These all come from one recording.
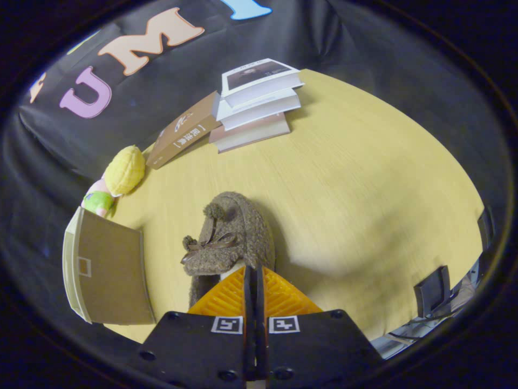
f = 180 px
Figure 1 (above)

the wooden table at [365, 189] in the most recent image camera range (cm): 24.1
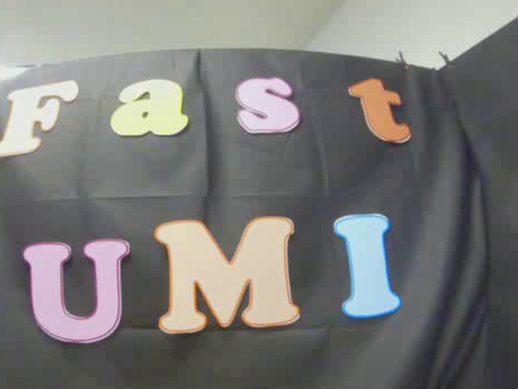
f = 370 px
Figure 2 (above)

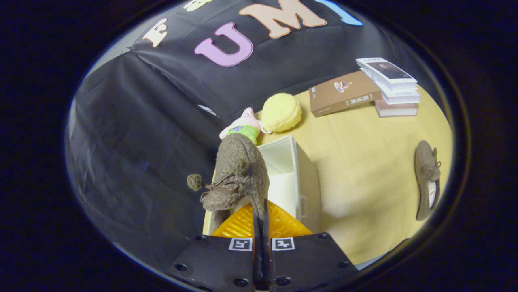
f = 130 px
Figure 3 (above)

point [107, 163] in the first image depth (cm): 76.0
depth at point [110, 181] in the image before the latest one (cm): 103.1
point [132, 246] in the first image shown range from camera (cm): 31.8
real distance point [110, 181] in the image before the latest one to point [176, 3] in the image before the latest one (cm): 188.1
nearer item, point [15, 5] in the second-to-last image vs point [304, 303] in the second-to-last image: point [304, 303] in the second-to-last image
